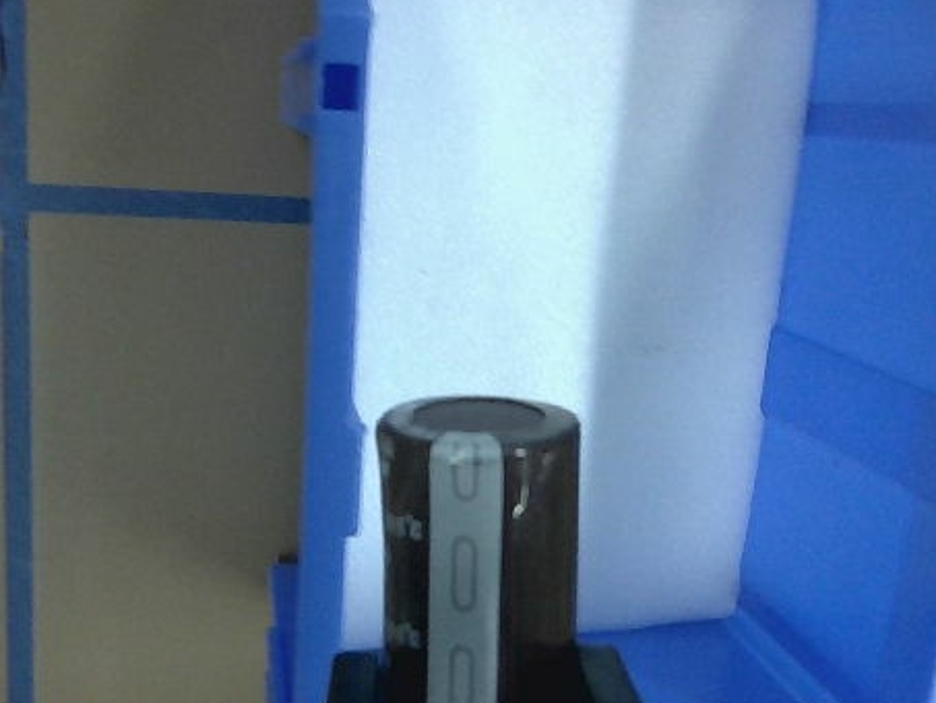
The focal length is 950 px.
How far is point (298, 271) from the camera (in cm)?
35.6
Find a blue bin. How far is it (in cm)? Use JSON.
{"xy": [922, 255], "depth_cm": 32.1}
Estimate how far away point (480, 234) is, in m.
0.355
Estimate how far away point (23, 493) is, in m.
0.358
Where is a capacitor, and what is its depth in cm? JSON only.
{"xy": [482, 472], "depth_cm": 13.3}
